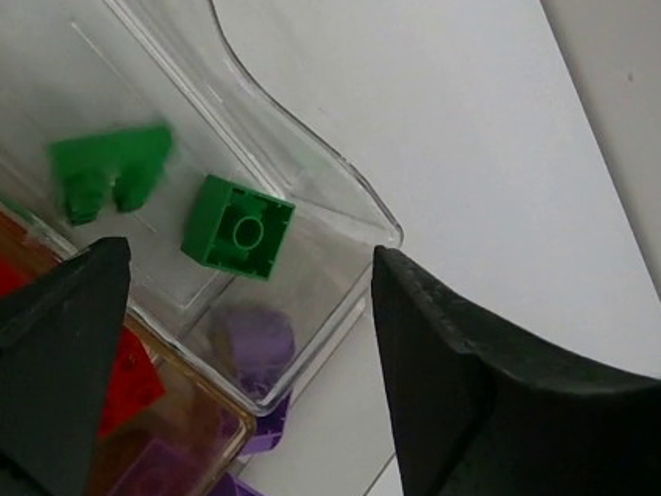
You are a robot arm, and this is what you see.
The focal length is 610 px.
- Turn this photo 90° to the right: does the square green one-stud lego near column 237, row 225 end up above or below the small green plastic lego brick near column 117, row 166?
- Below.
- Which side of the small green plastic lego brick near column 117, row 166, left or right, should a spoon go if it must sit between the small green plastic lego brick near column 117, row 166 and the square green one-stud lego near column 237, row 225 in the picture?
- Right.
